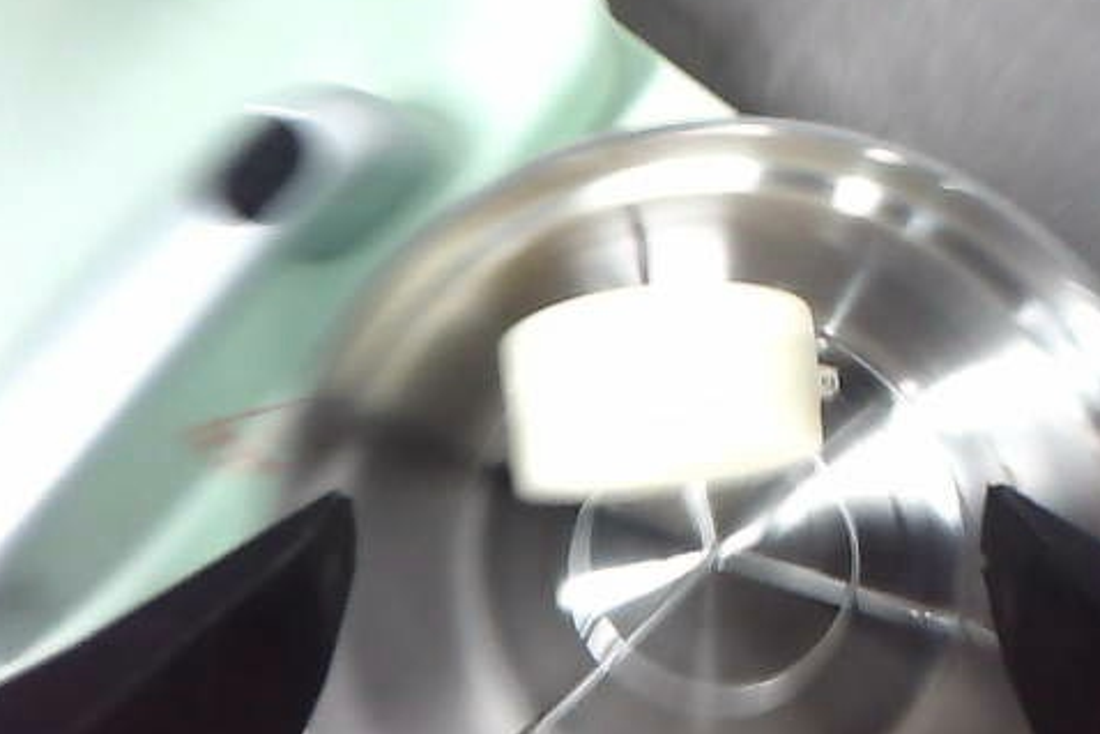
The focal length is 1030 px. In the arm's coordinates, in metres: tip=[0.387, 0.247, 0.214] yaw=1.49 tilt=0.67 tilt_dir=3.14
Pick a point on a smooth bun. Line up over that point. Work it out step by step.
Smooth bun: at (654, 385)
Where the gripper would land: (694, 555)
Offset right in the image ≈ -0.006 m
Offset up in the image ≈ 0.027 m
Image right, in the arm's axes = (cos(yaw), sin(yaw)) = (cos(1.49), sin(1.49)) = (0.081, 0.997)
Image up, in the arm's axes = (-sin(yaw), cos(yaw)) = (-0.997, 0.081)
Move = offset right * image right + offset up * image up = -0.006 * (0.081, 0.997) + 0.027 * (-0.997, 0.081) = (-0.027, -0.004) m
Goal = tip + move = (0.387, 0.247) + (-0.027, -0.004) = (0.360, 0.243) m
Length of the move = sqrt((-0.027)^2 + (-0.004)^2) = 0.027 m
Already lined up (within 0.02 m)? 0.027 >= 0.02, so no
